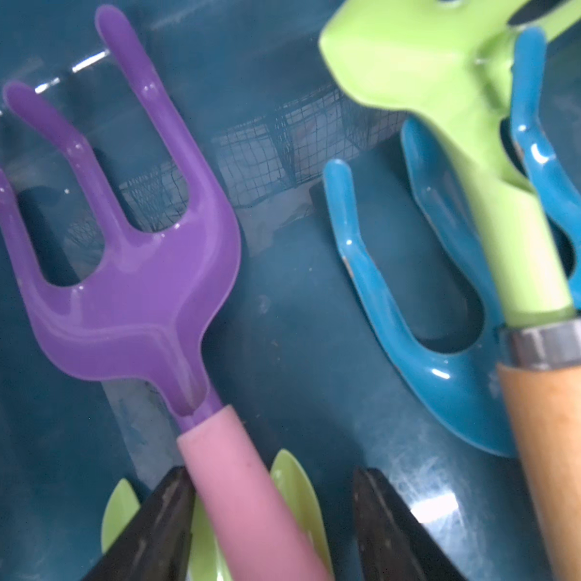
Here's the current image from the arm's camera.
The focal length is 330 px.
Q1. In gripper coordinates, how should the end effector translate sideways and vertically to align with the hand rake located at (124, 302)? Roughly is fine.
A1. 0.04 m to the left / 0.04 m up.

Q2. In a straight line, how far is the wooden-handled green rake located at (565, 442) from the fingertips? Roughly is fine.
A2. 0.07 m.

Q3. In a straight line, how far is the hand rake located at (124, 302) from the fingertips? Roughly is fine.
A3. 0.07 m.

